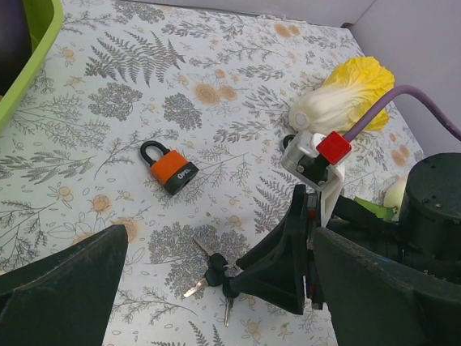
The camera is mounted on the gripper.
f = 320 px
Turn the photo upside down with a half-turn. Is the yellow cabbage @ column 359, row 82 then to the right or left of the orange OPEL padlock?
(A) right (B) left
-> B
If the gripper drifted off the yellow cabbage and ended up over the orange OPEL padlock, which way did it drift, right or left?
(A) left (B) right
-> A
